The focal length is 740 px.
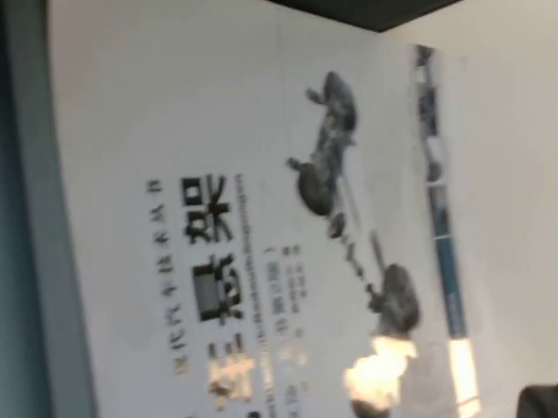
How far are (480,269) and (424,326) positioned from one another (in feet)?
0.346

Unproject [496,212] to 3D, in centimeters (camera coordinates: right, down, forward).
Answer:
(14.6, 0.3, 49.9)

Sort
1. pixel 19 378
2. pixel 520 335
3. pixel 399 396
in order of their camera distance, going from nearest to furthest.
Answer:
pixel 19 378 < pixel 399 396 < pixel 520 335

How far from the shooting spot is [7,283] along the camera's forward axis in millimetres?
223

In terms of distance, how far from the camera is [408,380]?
1.158 ft

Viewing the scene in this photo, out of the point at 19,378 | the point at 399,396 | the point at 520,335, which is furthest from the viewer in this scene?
the point at 520,335

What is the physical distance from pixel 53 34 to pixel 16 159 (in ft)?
0.132

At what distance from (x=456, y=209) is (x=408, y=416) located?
0.151 meters

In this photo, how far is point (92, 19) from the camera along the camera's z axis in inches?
9.38

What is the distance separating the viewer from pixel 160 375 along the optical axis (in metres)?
0.230

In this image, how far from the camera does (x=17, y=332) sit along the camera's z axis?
0.726 ft

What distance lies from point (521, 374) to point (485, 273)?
7.3 cm

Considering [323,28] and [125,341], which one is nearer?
[125,341]

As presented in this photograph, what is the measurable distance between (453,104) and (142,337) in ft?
1.025

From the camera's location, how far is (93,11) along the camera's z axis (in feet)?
0.785

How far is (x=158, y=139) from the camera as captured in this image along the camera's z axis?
0.820 feet

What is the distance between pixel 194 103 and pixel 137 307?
7.9cm

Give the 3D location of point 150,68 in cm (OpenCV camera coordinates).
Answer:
(-4.3, -4.7, 25.4)

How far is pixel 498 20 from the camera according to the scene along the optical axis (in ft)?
1.863

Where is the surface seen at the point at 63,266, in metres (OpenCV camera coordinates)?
(-0.063, 0.017, 0.217)

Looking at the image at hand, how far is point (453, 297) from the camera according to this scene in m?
0.412

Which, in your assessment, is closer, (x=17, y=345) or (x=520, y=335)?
(x=17, y=345)

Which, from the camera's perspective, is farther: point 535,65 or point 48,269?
point 535,65
